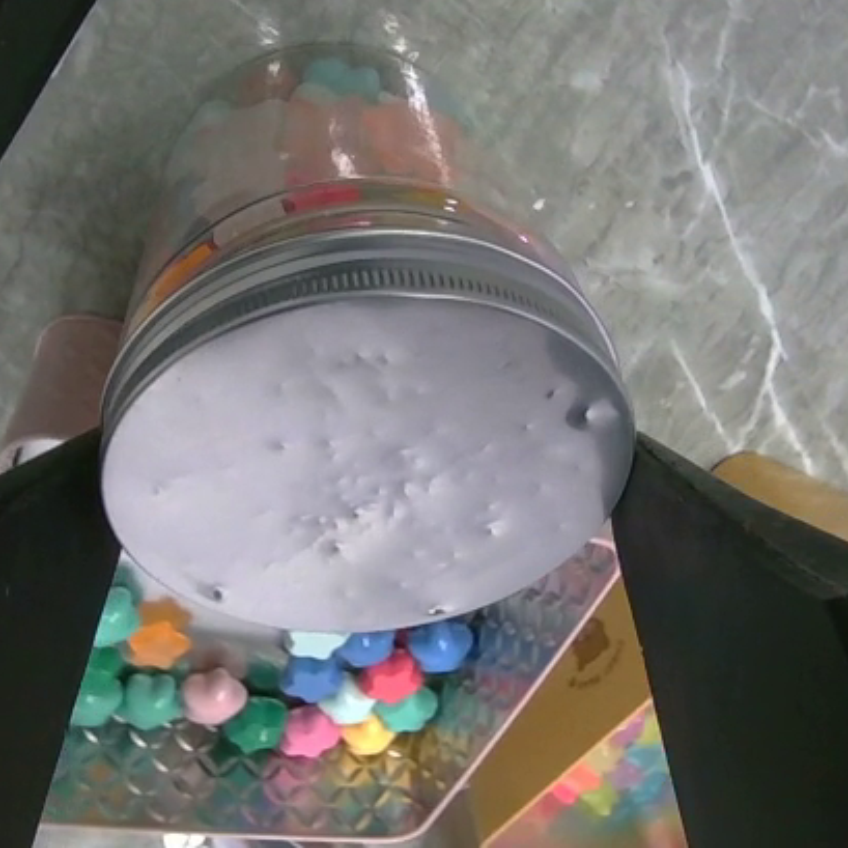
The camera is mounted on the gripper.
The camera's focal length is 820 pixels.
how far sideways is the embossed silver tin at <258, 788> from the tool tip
That's 5 cm left.
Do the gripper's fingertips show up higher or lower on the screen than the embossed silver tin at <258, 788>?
In the image, the gripper's fingertips appear higher than the embossed silver tin at <258, 788>.
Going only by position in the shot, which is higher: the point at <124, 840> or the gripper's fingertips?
In the shot, the gripper's fingertips appear higher than the point at <124, 840>.
